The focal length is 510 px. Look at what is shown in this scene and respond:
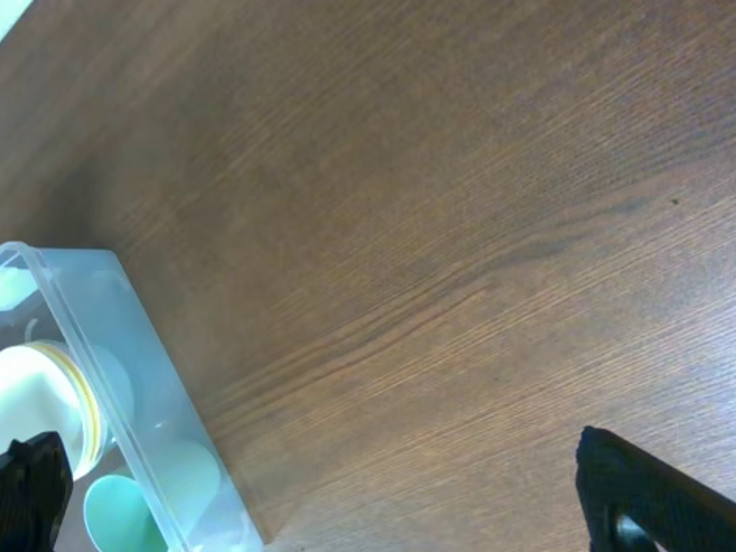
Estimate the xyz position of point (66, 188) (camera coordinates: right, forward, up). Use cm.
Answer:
(-27.7, 43.4, 8.0)

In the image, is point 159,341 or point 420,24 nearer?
point 420,24

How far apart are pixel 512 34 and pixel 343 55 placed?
0.111m

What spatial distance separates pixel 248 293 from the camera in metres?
0.393

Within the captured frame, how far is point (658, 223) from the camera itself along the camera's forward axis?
0.315 meters

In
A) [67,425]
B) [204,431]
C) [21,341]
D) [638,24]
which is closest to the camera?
[638,24]

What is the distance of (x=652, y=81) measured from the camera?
0.308 meters

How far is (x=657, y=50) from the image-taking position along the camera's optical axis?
0.306 m

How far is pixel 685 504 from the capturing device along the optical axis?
7.3cm

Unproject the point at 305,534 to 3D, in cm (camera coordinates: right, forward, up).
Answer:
(-5.1, 40.3, -20.8)

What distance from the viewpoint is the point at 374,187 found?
0.358 meters

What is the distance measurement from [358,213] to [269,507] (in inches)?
9.91

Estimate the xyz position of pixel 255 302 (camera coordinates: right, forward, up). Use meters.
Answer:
(-0.089, 0.392, -0.021)

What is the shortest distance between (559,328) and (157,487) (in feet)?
0.938

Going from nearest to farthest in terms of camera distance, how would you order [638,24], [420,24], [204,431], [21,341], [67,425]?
[638,24] → [420,24] → [67,425] → [204,431] → [21,341]

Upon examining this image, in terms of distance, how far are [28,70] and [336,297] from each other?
14.19 inches

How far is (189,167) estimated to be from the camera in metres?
0.396

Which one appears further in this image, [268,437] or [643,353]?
[268,437]

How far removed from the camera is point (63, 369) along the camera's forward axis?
0.361m

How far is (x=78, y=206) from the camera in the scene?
43.2 cm

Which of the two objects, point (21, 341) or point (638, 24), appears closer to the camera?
point (638, 24)

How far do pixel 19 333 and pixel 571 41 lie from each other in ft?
1.719

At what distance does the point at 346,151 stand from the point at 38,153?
0.304m
